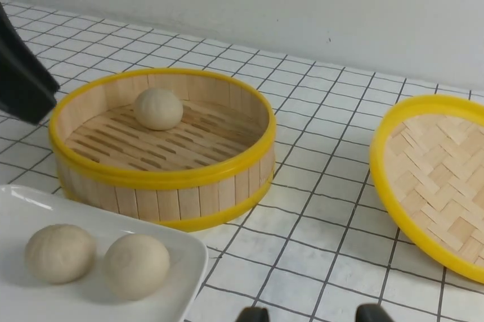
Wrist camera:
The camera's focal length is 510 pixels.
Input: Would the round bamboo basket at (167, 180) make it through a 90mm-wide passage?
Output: no
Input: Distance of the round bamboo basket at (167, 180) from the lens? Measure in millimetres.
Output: Around 440mm.
